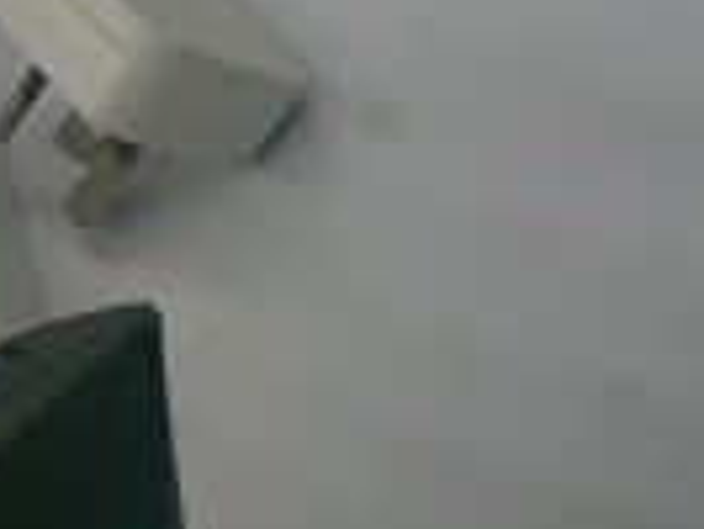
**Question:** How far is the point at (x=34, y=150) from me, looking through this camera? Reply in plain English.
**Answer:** That's 200 mm.

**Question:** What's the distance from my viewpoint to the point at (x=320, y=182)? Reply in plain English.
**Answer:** It's 183 mm away.

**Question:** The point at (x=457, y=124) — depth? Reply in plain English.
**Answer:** Roughly 181 mm.

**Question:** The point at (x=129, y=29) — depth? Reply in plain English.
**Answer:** It's 158 mm away.

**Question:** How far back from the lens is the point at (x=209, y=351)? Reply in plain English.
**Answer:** I'd estimate 176 mm.

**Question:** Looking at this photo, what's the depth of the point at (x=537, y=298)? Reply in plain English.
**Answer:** That's 165 mm.

